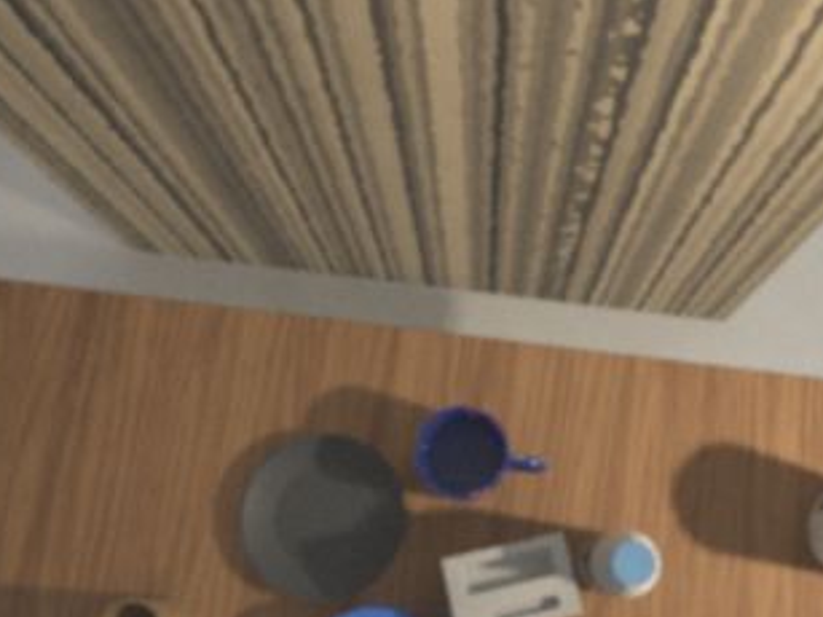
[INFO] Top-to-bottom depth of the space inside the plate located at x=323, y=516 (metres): 0.013
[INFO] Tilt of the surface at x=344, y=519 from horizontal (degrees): 0
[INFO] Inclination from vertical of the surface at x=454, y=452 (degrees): 90
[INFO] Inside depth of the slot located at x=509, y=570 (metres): 0.015
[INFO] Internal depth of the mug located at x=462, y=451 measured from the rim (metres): 0.053
